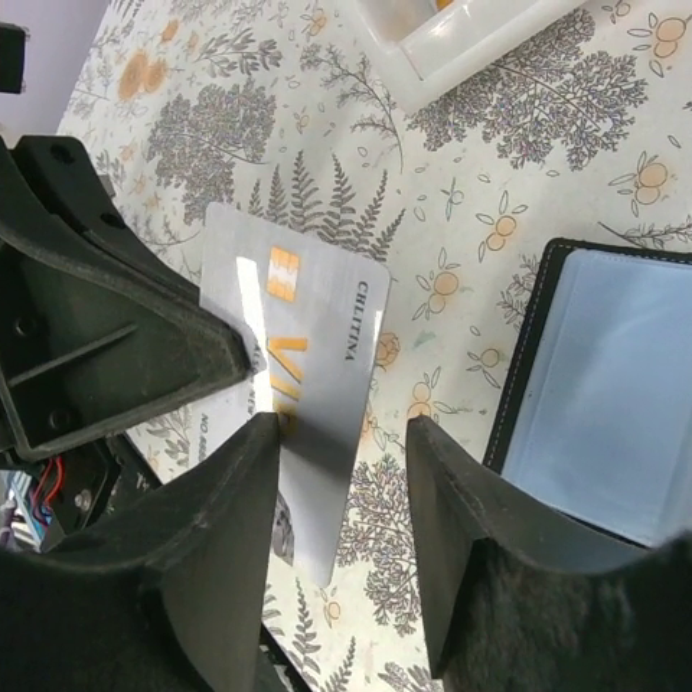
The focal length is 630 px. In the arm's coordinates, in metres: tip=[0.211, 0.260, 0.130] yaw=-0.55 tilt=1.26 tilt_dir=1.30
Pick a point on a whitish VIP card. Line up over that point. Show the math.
Whitish VIP card: at (294, 289)
Going straight down, the gripper lands at: (341, 429)
Gap right in the picture ≈ 0.005 m (measured parallel to the ground, though from here the point appears left of the landing spot)
Gap up in the picture ≈ 0.029 m
Picture right, in the arm's axes = (cos(yaw), sin(yaw)) = (cos(-0.55), sin(-0.55)) = (0.853, -0.523)
Picture up, in the arm's axes = (-sin(yaw), cos(yaw)) = (0.523, 0.853)
Move = gap right · picture right + gap up · picture up = 0.005 · (0.853, -0.523) + 0.029 · (0.523, 0.853) = (0.019, 0.022) m
Target = tip + move = (0.211, 0.260) + (0.019, 0.022) = (0.230, 0.282) m
Distance to move = √(0.019² + 0.022²) = 0.029 m
Lined up to begin with (within 0.02 m)? 0.029 ≥ 0.02, so no
